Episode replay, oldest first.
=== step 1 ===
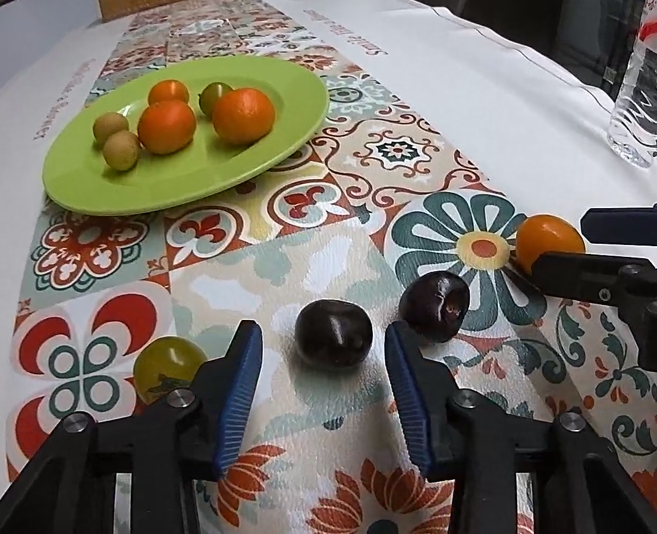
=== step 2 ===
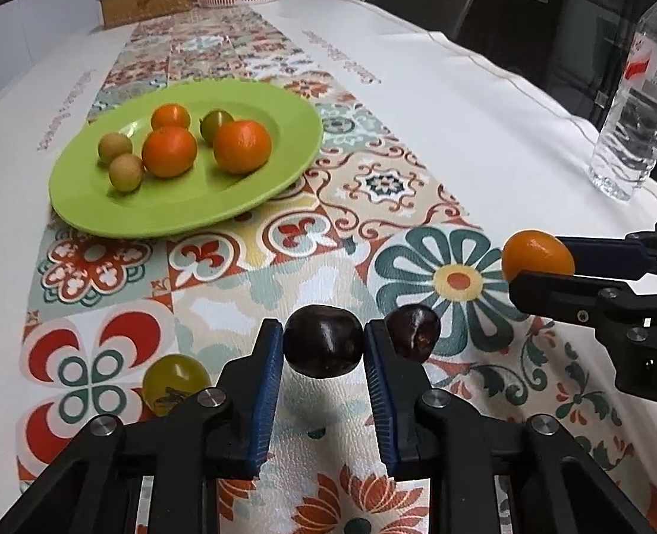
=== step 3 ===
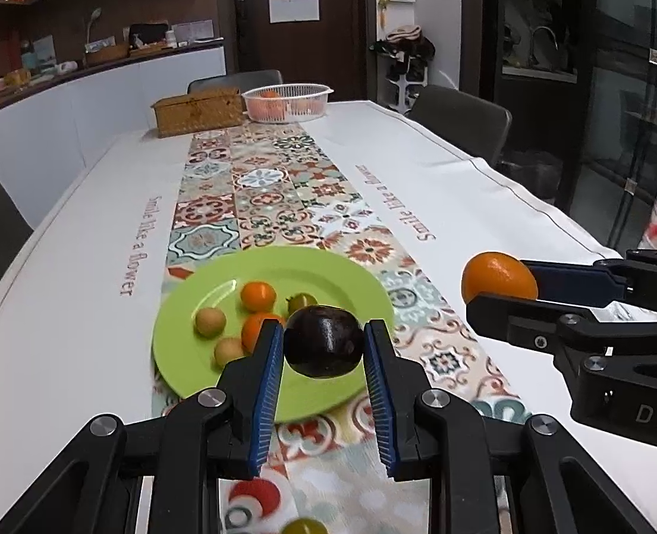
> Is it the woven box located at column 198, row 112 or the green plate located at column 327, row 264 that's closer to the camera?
The green plate
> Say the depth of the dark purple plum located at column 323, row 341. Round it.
12 centimetres
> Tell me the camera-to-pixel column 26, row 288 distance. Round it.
38 centimetres
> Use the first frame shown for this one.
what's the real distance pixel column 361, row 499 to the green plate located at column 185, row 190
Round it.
16 centimetres
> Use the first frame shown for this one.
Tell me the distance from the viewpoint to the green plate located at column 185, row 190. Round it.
17 centimetres
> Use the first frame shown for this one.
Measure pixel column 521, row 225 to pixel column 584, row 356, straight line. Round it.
7 centimetres
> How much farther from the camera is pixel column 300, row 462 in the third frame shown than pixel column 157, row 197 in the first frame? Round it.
6 centimetres
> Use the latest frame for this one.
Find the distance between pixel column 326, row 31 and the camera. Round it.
206 centimetres
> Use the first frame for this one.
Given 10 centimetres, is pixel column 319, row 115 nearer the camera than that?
No
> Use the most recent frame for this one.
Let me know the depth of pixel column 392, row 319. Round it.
31 centimetres
